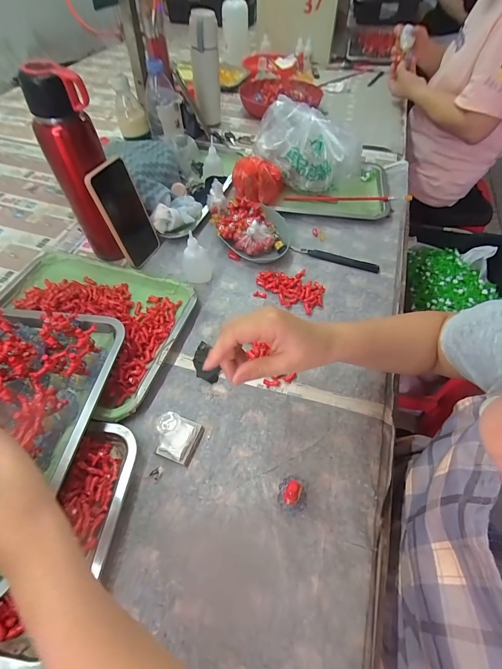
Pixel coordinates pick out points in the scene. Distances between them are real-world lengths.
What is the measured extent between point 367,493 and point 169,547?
0.219 metres

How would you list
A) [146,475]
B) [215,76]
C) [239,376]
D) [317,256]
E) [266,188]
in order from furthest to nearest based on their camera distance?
[215,76]
[266,188]
[317,256]
[146,475]
[239,376]

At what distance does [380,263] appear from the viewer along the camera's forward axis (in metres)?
0.556

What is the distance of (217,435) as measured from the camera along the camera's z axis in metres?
0.396

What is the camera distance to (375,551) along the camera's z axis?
32.6 centimetres

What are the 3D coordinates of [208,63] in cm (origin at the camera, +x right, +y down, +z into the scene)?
(-10.2, -64.6, 76.4)

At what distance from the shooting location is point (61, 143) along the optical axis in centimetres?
42.7

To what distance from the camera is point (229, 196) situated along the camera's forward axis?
69.9 centimetres

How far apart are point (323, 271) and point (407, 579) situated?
43.0cm

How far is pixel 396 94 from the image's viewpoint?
0.922 metres

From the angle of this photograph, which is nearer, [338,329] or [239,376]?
[239,376]

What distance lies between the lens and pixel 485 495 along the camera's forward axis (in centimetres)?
21.5

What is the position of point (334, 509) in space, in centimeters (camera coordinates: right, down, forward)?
(9.0, 18.9, 34.5)

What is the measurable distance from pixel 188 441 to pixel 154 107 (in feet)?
2.117

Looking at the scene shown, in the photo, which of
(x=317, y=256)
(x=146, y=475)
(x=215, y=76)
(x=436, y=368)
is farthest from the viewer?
(x=215, y=76)

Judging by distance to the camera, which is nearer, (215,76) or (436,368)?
(436,368)

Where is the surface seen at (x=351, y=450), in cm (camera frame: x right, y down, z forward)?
(12.0, 13.9, 38.3)

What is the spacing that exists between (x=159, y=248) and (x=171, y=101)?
0.323 metres

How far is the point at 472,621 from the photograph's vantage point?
20.9 centimetres

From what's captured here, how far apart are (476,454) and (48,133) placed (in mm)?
587

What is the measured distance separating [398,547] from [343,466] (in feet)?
0.359

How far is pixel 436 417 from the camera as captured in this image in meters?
1.076
